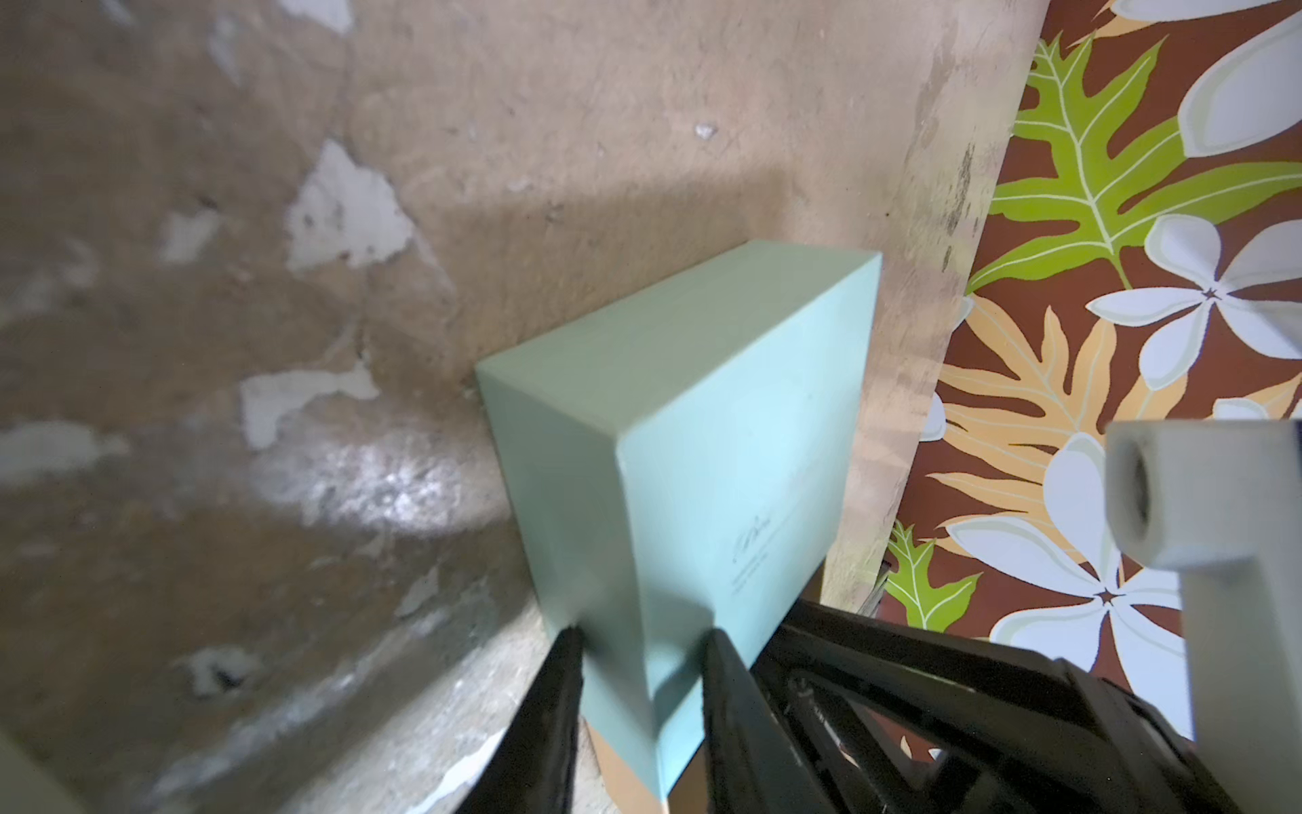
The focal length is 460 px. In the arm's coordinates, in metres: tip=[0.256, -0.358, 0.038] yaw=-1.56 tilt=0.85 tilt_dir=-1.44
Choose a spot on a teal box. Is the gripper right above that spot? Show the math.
Teal box: at (671, 416)
Spot straight below the gripper: (646, 658)
Offset right in the picture ≈ -0.006 m, ignoring height (the point only appears right of the landing spot because of the viewpoint)
Offset up in the picture ≈ 0.057 m
Picture right, in the arm's axes = (cos(yaw), sin(yaw)) = (cos(-1.56), sin(-1.56)) = (0.011, -1.000)
Picture up, in the arm's axes = (-sin(yaw), cos(yaw)) = (1.000, 0.011)
Move = offset right * picture right + offset up * picture up = -0.006 * (0.011, -1.000) + 0.057 * (1.000, 0.011) = (0.057, 0.007) m
Goal = tip + move = (0.256, -0.358) + (0.057, 0.007) = (0.313, -0.351) m
Distance to move = sqrt(0.057^2 + 0.007^2) = 0.057 m
Lined up (within 0.02 m)? 0.057 >= 0.02, so no
